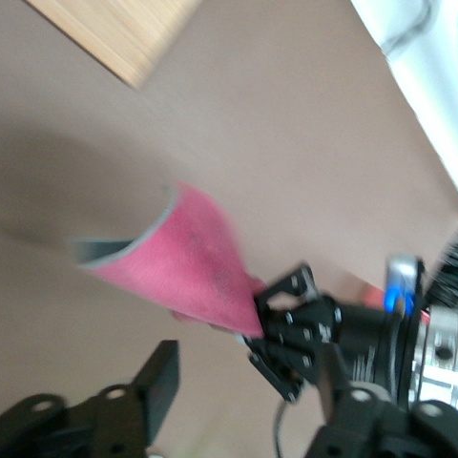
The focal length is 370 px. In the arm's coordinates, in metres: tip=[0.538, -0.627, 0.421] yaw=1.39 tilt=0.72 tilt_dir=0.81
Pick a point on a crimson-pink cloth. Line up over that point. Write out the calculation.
Crimson-pink cloth: at (185, 266)
Spot straight below the gripper: (157, 269)
Offset right in the image ≈ 0.019 m
Offset up in the image ≈ -0.005 m
Image right, in the arm's axes = (cos(yaw), sin(yaw)) = (cos(1.39), sin(1.39)) = (0.180, 0.984)
Image up, in the arm's axes = (-sin(yaw), cos(yaw)) = (-0.984, 0.180)
Move = offset right × image right + offset up × image up = 0.019 × (0.180, 0.984) + (-0.005) × (-0.984, 0.180) = (0.008, 0.018) m
New position = tip + move = (0.538, -0.627) + (0.008, 0.018) = (0.546, -0.609) m
Distance to move = √(0.008² + 0.018²) = 0.01970 m
Lined up before the move (within 0.02 m)? 0.01970 < 0.02, so yes
